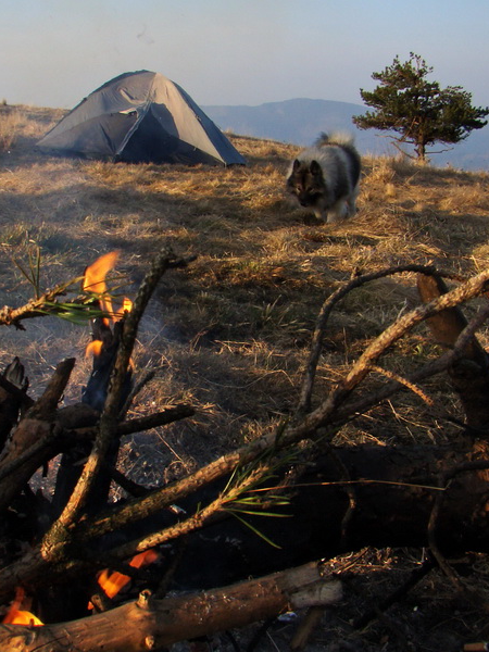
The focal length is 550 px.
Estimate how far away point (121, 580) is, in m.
1.339
